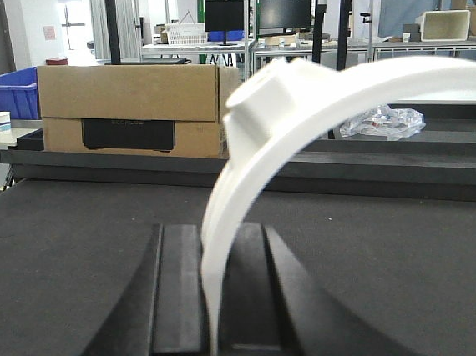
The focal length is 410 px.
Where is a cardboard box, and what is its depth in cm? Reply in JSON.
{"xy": [162, 110], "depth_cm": 98.0}
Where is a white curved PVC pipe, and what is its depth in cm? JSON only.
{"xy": [290, 103], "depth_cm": 8.3}
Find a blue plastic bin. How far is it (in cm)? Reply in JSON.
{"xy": [12, 92], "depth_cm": 167.3}
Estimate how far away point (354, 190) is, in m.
0.908
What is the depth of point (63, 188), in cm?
103.1
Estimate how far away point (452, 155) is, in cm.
103.9
